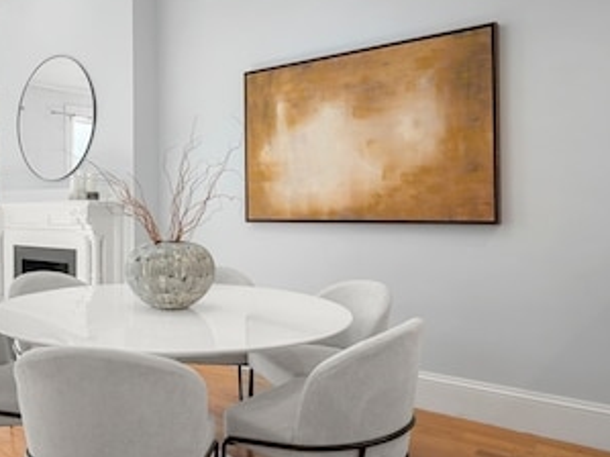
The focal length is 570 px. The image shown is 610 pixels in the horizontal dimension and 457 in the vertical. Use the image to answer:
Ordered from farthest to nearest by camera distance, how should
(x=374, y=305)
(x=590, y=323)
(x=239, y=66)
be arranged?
(x=239, y=66) > (x=590, y=323) > (x=374, y=305)

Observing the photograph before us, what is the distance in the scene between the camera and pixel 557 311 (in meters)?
2.91

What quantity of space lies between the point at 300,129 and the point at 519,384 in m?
1.69

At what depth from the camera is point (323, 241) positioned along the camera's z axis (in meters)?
3.43

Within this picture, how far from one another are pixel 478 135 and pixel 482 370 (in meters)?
1.13

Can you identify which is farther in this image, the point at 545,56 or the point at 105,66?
the point at 105,66

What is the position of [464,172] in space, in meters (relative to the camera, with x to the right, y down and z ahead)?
(0.72, -0.28, 3.00)

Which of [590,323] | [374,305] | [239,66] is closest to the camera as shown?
[374,305]

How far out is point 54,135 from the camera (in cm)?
400

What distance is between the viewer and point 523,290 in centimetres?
296

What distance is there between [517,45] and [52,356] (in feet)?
8.43

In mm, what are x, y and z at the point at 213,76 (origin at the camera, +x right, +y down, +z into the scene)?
(-627, -1015, 3735)

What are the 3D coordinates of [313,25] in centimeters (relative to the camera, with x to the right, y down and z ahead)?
(2, -119, 341)

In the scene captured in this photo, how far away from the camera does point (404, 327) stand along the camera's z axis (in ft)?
5.37

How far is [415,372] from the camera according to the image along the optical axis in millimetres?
1719

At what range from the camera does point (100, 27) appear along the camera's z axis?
3816mm

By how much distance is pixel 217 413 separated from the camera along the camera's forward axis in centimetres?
286

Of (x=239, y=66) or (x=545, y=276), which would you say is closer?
(x=545, y=276)

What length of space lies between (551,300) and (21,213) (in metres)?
3.41

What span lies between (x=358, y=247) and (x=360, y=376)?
5.94ft

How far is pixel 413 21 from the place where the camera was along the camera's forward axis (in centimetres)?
314

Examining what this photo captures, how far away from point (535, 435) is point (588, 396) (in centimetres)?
29

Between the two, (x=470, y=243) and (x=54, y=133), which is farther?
(x=54, y=133)
